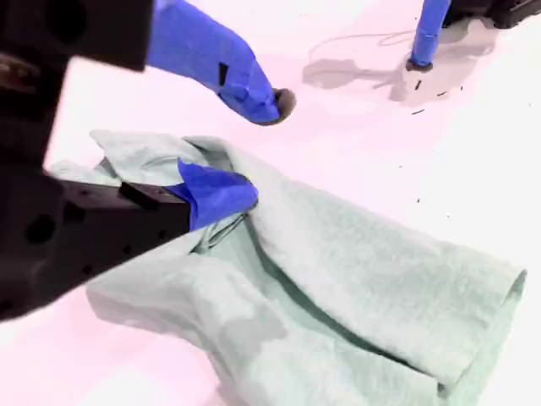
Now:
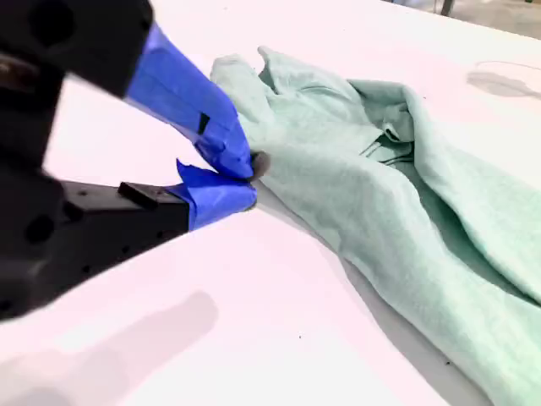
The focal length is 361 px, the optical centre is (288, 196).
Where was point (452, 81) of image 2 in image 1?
[289, 84]
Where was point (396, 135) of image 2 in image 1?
hidden
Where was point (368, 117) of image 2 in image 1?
hidden
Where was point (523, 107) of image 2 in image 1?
[351, 96]
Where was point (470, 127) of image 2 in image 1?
[306, 139]
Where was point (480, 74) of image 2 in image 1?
[314, 64]
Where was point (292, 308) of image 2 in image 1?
out of view
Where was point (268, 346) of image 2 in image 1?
out of view
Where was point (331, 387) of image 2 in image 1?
out of view
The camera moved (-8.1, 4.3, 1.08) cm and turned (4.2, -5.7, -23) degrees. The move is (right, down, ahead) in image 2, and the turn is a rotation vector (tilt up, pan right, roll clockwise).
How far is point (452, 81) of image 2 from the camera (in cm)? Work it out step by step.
Match in image 1: (289, 84)
Lens distortion: too large to triangulate
Estimated depth ≈ 36.8 cm
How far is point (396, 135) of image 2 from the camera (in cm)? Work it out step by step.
Match in image 1: hidden, so can't triangulate
Estimated depth ≈ 21.6 cm
